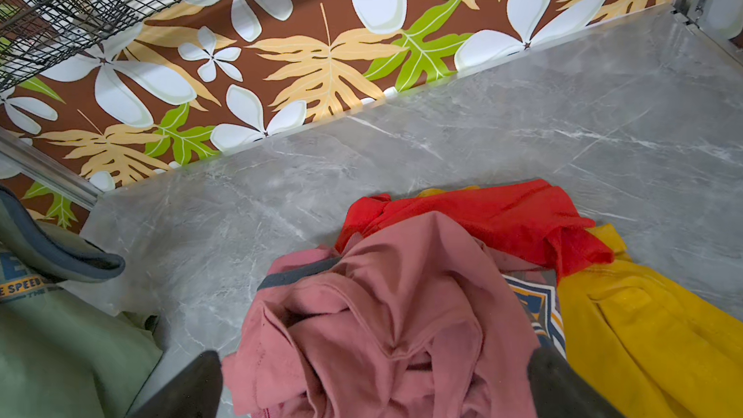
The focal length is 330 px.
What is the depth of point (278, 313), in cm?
23.1
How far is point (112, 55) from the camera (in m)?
0.53
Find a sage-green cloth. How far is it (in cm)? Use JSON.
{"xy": [36, 367], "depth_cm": 33.2}
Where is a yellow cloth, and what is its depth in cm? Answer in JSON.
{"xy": [680, 366], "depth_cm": 23.4}
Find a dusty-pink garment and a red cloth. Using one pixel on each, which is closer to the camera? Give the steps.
Dusty-pink garment: at (390, 347), depth ≈ 20.3 cm
Red cloth: at (525, 221), depth ≈ 28.5 cm
Depths: 20.3 < 28.5
Answer: dusty-pink garment
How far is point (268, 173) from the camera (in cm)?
57.4
